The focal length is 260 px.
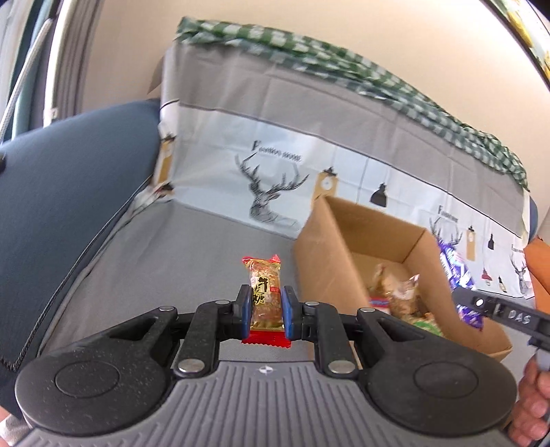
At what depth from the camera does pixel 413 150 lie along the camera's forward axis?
668 mm

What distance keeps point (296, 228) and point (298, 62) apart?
0.425 metres

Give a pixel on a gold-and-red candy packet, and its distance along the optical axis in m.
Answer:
(263,295), 0.157 m

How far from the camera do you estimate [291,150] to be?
2.073 feet

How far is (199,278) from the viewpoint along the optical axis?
36.4 centimetres

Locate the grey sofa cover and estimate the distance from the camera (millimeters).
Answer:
(165,248), 391 millimeters

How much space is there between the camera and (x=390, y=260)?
543 mm

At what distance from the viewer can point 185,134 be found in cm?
58.7

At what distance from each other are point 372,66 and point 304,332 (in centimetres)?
90.3

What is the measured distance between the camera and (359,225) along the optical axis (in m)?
0.487

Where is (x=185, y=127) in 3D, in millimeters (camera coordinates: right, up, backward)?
(-207, 257, -582)

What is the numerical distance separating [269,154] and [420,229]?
40.5cm

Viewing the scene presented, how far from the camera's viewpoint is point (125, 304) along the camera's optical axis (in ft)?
0.911

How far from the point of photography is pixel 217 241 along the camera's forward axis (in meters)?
0.452

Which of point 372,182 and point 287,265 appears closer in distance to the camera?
point 287,265

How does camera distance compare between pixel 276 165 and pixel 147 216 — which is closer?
pixel 147 216

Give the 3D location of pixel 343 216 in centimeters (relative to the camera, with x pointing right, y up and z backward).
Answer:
(14.5, 2.8, -47.5)

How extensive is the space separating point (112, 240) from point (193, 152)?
327mm

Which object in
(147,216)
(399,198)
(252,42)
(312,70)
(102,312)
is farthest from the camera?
(399,198)
